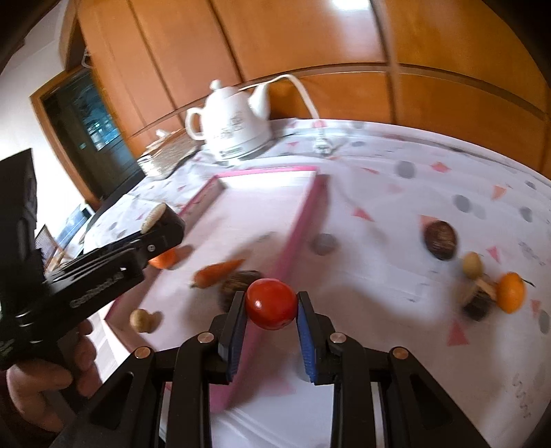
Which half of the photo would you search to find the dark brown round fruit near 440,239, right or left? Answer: right
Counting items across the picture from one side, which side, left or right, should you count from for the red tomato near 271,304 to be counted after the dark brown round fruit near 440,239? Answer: right
